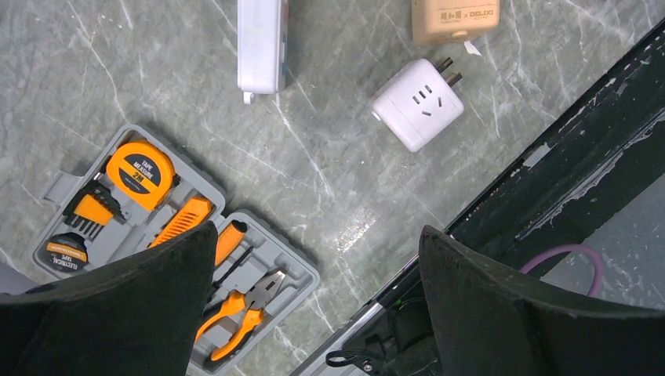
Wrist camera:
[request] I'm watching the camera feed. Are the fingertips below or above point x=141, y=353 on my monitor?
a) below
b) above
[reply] b) above
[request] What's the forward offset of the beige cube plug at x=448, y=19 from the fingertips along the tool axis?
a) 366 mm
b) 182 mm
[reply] b) 182 mm
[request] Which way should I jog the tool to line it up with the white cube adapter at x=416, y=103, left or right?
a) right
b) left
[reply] a) right
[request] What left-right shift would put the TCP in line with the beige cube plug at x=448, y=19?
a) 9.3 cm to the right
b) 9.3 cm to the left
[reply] a) 9.3 cm to the right
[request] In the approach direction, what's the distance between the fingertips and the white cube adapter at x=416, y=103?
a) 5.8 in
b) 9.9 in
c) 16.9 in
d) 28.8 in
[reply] a) 5.8 in
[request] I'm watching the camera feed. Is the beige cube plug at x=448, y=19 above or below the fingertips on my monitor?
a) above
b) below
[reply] a) above
